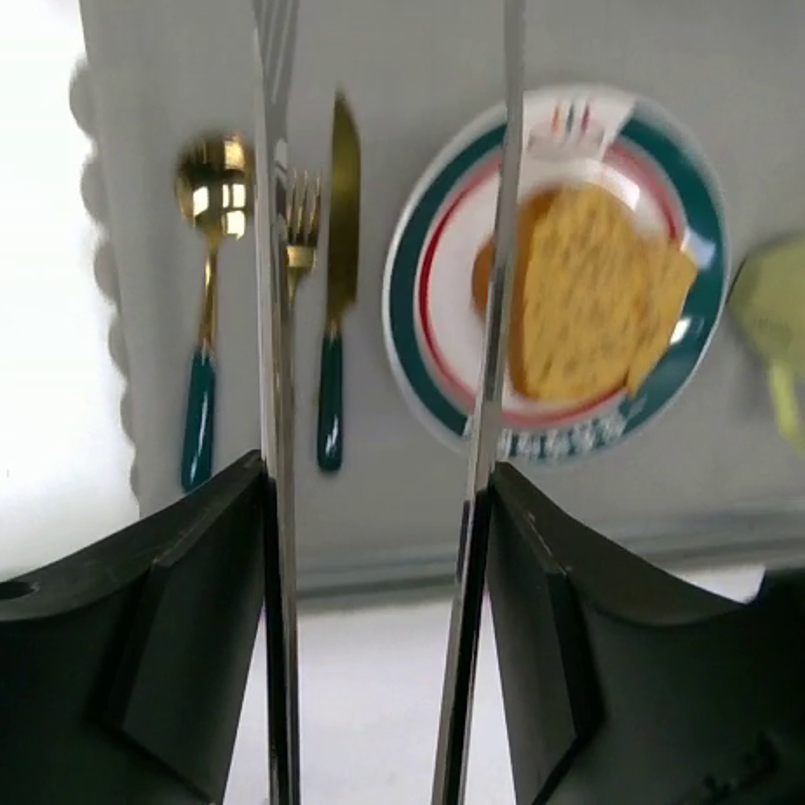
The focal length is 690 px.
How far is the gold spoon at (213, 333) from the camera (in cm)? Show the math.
Actual size ≈ 15.5 cm
Edges: (213, 135), (213, 448)
Size in pixels = 448 - 135 = 313 px
Depth = focal length * actual size / size in pixels = 690 * 15.5 / 313 = 34.2 cm
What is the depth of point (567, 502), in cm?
43.1
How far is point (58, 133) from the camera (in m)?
0.301
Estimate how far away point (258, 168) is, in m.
0.317
